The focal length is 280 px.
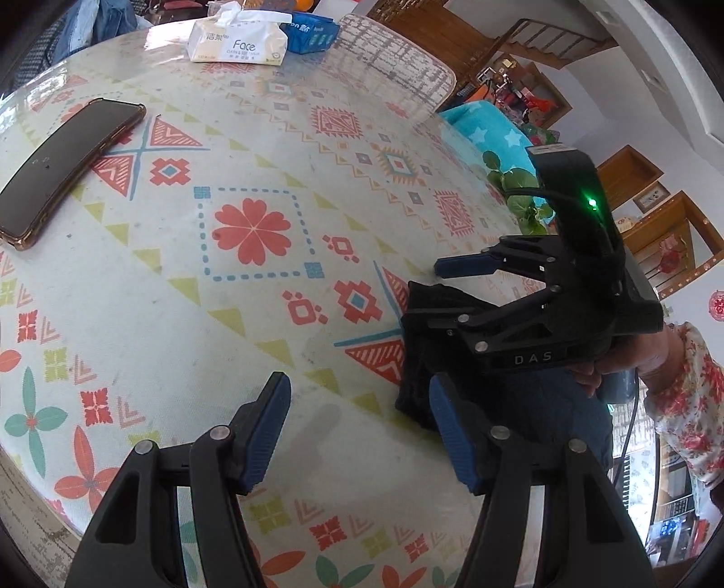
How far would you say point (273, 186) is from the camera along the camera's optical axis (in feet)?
0.623

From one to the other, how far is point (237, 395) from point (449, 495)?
15.9 cm

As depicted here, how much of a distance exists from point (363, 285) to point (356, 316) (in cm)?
2.6

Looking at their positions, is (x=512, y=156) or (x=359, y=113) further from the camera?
(x=512, y=156)

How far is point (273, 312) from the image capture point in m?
0.152

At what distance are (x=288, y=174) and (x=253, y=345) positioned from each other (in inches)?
5.61

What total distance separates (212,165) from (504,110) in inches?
122.51

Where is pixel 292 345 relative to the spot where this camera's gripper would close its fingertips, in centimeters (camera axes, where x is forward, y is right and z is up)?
(2.0, -3.7, 1.2)

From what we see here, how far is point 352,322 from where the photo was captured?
0.178 m

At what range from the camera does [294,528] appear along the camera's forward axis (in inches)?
4.13

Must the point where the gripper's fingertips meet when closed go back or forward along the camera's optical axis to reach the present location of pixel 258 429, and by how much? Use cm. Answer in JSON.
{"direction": "back", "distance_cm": 5.1}

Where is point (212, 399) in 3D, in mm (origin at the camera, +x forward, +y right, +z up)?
(115, -71, -46)

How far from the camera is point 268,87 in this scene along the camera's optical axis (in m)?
0.250

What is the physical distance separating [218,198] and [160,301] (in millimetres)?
82

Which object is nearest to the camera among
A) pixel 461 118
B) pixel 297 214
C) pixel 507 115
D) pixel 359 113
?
pixel 297 214

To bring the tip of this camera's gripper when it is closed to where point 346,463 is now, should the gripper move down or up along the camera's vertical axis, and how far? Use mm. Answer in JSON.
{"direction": "down", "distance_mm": 53}

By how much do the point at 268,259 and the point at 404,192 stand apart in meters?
0.185

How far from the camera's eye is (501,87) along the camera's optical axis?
186.6 cm

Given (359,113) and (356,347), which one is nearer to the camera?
(356,347)

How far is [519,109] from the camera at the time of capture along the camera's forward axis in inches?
81.81

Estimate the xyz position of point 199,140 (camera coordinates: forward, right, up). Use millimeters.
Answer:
(170, -131, 134)

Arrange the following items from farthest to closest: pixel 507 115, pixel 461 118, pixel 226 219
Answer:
pixel 507 115, pixel 461 118, pixel 226 219

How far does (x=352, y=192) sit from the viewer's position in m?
0.233

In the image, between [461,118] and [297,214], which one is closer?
[297,214]

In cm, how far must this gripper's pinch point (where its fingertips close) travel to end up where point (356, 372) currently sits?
3.4

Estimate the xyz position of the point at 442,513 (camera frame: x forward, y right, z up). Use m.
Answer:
(0.149, 0.058, -0.147)

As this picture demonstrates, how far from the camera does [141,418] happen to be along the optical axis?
3.61 inches
